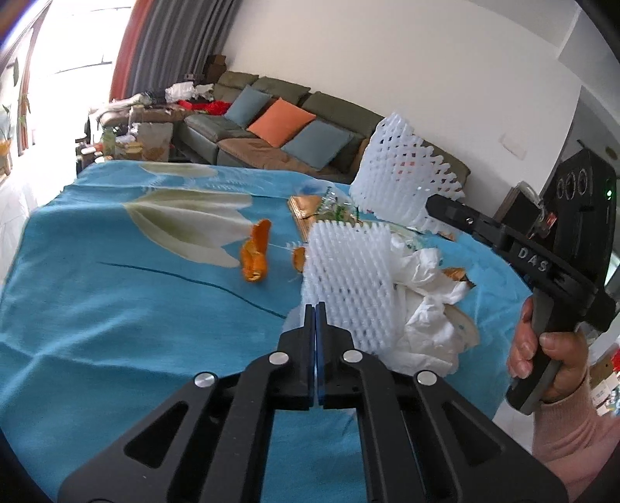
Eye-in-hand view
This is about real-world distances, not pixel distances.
What is the Euclidean distance between the spot at <293, 395> and the spot at <188, 430>? Round it. Answer: 3 centimetres
From where this photo was taken, how far away is the spot at <218, 125>? Round it. Answer: 164 centimetres
Estimate how far from the lens the spot at <397, 127> is. Round it. Answer: 15 centimetres
Of the two, the spot at <482, 247> and the spot at <188, 430>, which is closest to the camera? Answer: The spot at <188, 430>
How far off is the spot at <383, 293> from whoever took this picture? Round it. Answer: 17 centimetres
Camera distance of the spot at <293, 395>? Round it. Answer: 6 centimetres
